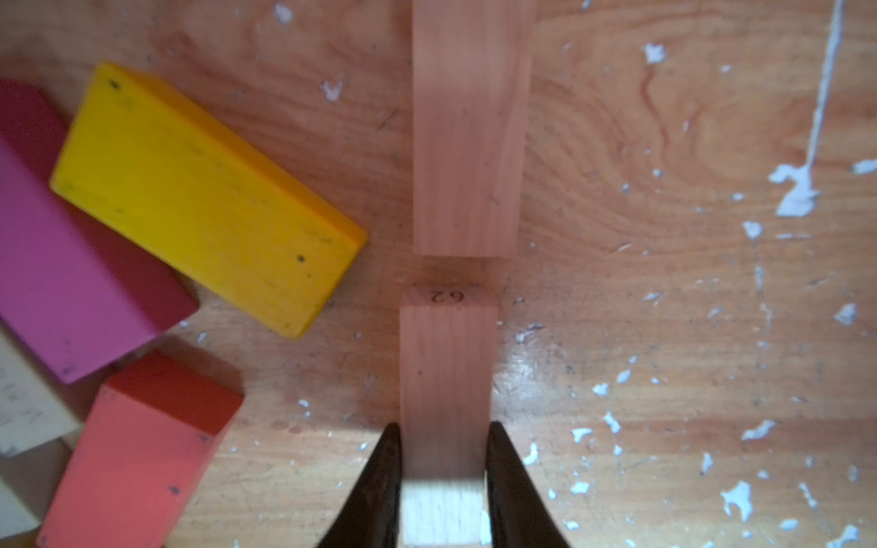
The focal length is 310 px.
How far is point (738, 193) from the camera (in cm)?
8.5
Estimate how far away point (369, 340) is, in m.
0.091
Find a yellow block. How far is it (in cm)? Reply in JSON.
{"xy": [203, 199], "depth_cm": 6.7}
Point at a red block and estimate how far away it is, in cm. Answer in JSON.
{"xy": [137, 455], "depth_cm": 8.2}
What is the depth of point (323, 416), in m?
0.097
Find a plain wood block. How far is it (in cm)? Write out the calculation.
Location: (446, 370)
Edges: (400, 417), (489, 417)
Size in the image = 489 - 400 = 89 px
True size ≈ 2.4 cm
Depth = focal length · true size / size in the image = 310 · 2.4 / 89 = 8.4 cm
